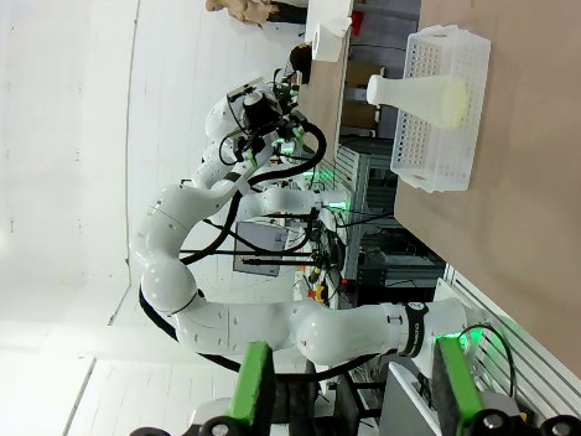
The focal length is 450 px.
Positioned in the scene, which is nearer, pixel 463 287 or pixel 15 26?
pixel 463 287

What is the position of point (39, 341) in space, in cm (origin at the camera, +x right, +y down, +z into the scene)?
(-253.8, 117.4, 390.1)

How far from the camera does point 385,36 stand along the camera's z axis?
3.818 metres

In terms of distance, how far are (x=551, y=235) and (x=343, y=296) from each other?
185.3 centimetres

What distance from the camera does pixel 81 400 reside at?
323.8 cm

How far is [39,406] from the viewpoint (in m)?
3.045

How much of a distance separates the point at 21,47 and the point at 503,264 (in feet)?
17.880

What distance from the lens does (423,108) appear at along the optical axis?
0.838m

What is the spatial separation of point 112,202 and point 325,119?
3733 mm

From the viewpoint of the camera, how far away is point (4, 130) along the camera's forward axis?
14.755 feet

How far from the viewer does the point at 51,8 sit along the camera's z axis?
4262mm

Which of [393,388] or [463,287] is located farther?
[393,388]

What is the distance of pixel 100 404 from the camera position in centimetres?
324.0

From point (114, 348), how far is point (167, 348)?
1.744 ft

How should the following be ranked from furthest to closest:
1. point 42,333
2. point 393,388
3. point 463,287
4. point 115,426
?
point 42,333 > point 115,426 > point 393,388 > point 463,287

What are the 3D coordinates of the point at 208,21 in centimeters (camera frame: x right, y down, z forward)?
(-94.0, -217.8, 464.6)

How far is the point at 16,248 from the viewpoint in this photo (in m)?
4.859

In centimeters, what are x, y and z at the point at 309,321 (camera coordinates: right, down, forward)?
(3.5, 20.3, 87.1)

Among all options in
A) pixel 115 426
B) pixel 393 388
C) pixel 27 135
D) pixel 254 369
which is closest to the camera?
pixel 254 369

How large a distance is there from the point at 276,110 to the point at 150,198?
446.4 cm

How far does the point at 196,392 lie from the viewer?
358.0 cm

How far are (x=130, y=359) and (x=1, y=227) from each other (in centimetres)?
254.8

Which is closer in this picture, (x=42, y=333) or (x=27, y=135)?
(x=42, y=333)
